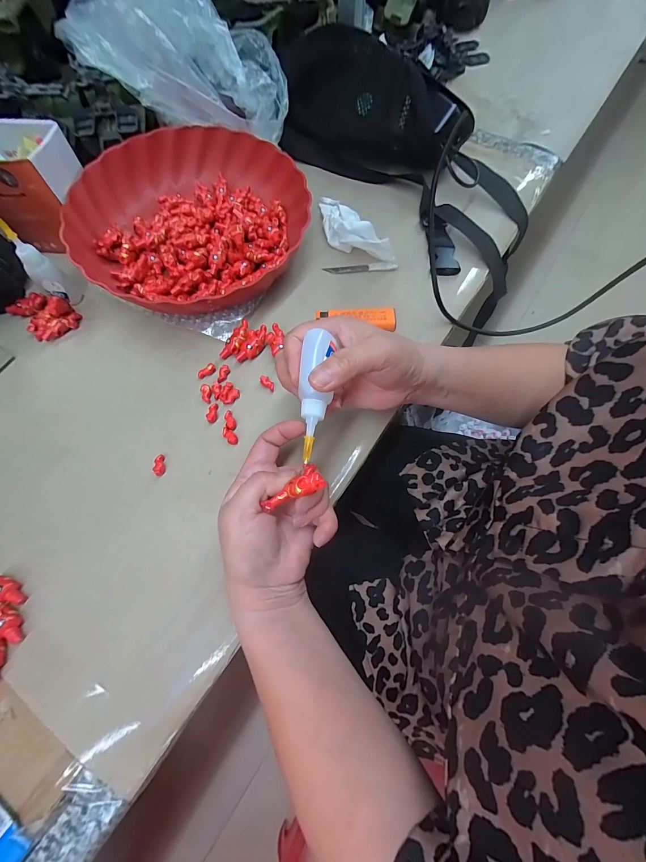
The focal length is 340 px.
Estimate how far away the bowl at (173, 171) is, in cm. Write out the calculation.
Edges: (60, 220), (310, 220)
True span ≈ 27.7 cm
Span in pixels = 310 - 60 = 250 px
Distance from the camera = focal length × true span / span in pixels = 340 × 27.7 / 250 = 37.7 cm
